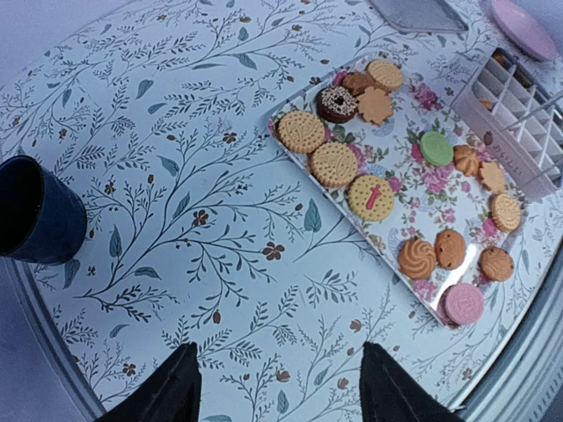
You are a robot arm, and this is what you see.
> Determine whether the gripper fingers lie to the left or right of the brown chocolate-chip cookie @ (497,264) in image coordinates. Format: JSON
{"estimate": "left"}
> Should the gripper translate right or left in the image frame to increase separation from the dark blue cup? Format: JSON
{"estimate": "right"}
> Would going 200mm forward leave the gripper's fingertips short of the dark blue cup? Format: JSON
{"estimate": false}
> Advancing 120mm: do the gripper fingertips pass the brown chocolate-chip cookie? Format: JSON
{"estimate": false}
